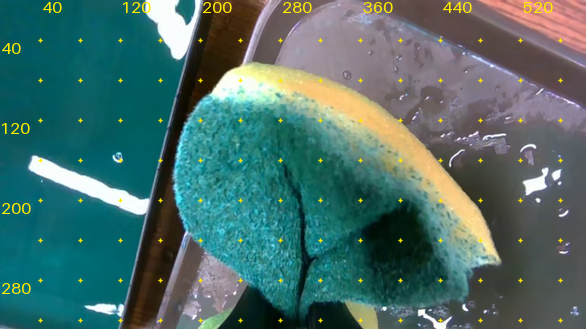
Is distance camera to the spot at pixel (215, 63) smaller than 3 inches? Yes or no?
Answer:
No
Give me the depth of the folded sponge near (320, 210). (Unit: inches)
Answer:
Roughly 2.5 inches.
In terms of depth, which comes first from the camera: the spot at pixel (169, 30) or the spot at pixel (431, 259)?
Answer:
The spot at pixel (431, 259), by the look of it.
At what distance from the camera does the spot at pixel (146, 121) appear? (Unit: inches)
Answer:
About 6.2 inches.
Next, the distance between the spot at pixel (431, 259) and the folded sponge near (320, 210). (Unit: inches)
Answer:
Straight line: 0.9 inches.
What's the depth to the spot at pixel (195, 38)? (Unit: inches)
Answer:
5.6 inches from the camera.
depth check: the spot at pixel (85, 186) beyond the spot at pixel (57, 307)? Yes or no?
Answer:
No
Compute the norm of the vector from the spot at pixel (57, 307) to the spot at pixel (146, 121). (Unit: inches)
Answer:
Looks like 5.8 inches.
